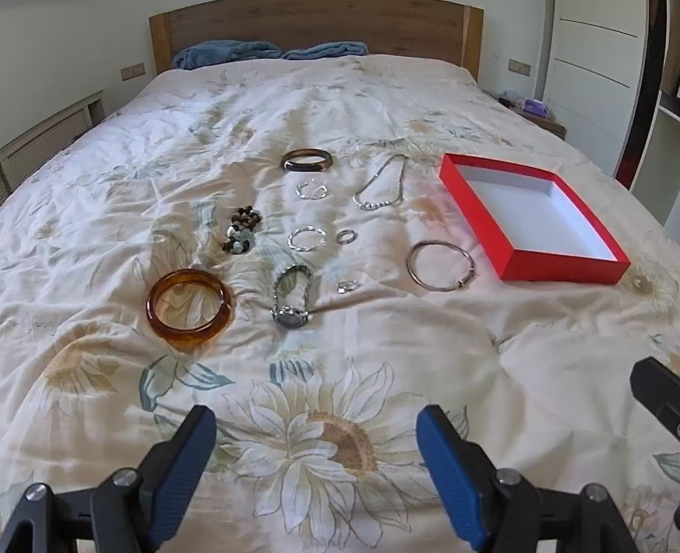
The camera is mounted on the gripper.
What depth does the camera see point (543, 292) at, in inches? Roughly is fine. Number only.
11

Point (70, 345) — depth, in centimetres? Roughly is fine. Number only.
18

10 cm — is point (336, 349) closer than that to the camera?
no

